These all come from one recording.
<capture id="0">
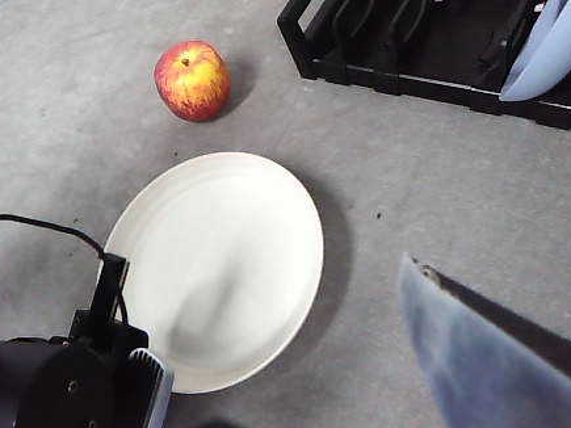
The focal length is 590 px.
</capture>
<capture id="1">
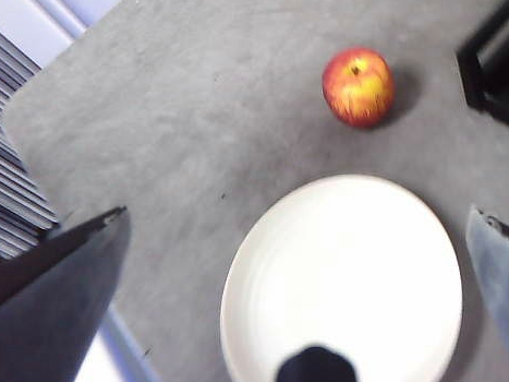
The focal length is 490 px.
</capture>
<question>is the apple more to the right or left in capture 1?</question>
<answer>Right.</answer>
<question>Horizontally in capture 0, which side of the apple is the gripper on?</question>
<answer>Right.</answer>
